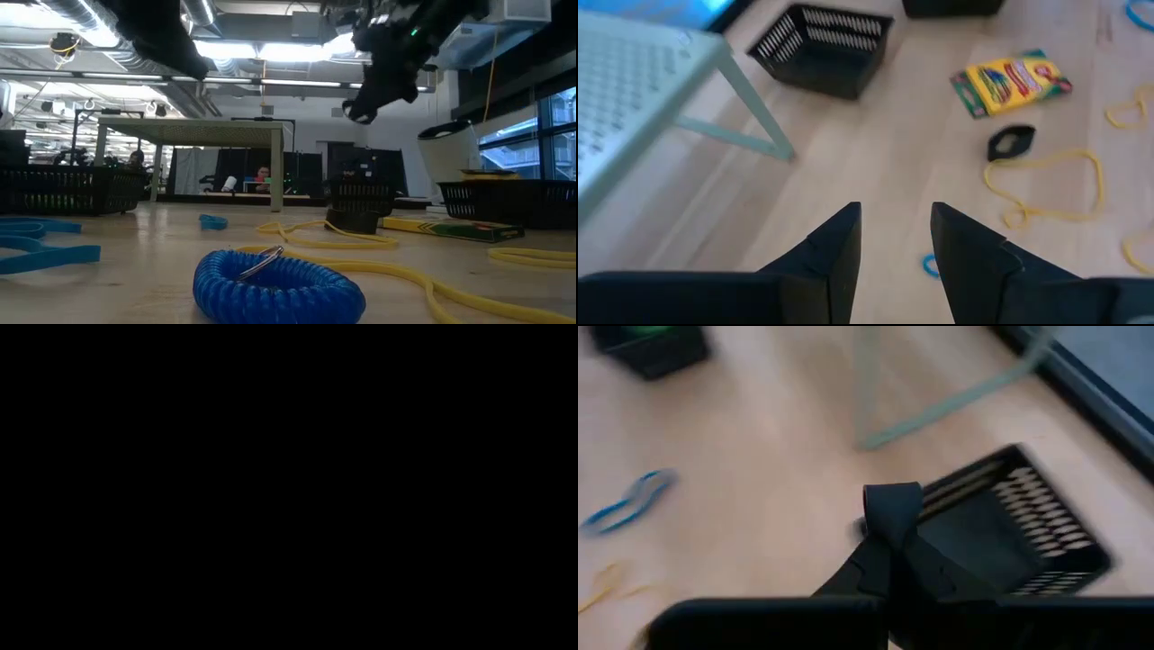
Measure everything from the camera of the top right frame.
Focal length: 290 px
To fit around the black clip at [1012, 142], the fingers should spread five centimetres.
